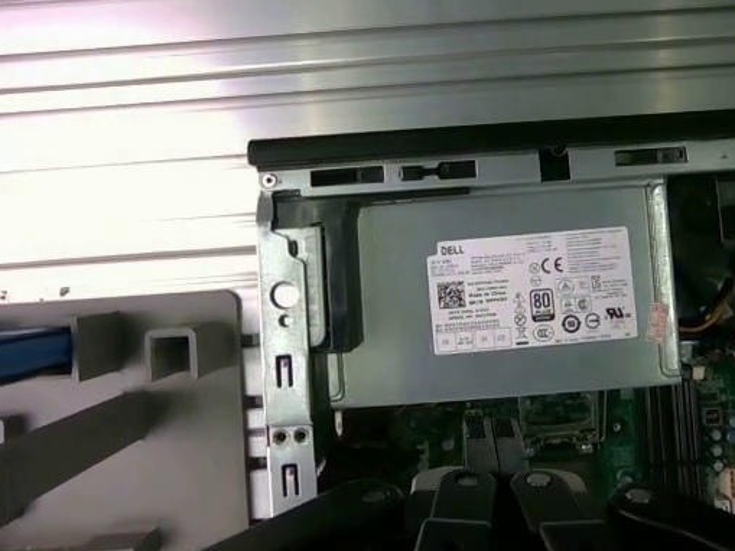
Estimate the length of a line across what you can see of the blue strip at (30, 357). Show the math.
Real span: about 2.5 cm
Edges: (28, 329), (32, 376)
Apparent span = sqrt((32 - 28)^2 + (376 - 329)^2) = 47 px
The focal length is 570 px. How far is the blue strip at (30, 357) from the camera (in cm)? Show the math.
Depth = focal length * real span / apparent span = 570 * 2.5 / 47 = 30.3 cm
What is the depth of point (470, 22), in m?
0.384
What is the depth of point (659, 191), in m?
0.219
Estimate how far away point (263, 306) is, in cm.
20.2
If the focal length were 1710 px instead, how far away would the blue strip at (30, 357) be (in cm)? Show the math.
Depth = focal length * real span / apparent span = 1710 * 2.5 / 47 = 91.0 cm
